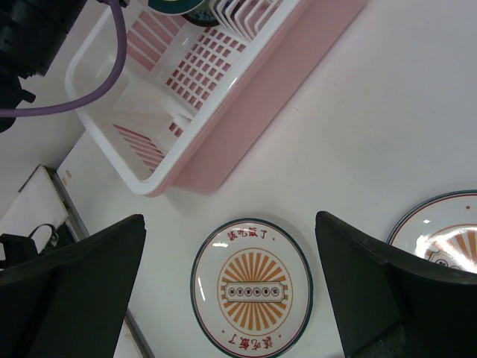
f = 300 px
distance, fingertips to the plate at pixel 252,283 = 10.8 inches
